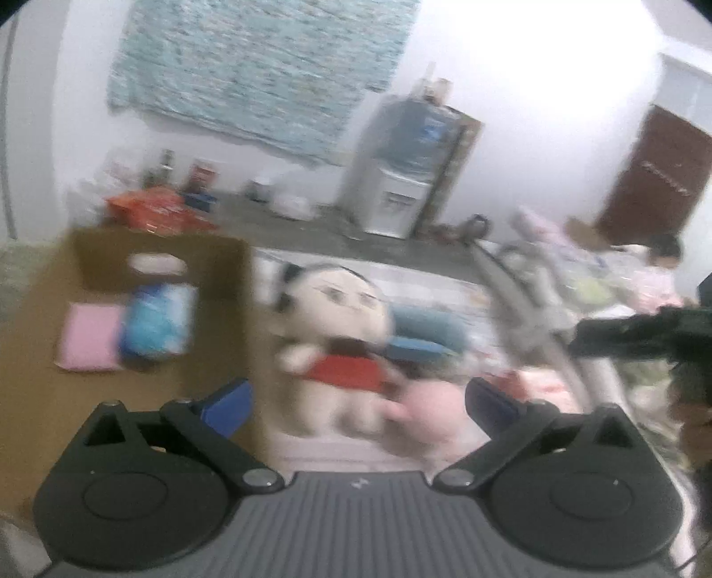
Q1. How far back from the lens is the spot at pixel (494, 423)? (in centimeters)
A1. 10

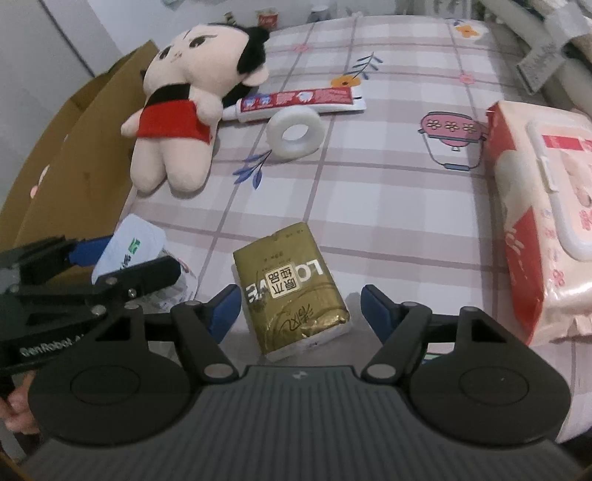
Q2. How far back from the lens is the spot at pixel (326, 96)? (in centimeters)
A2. 26

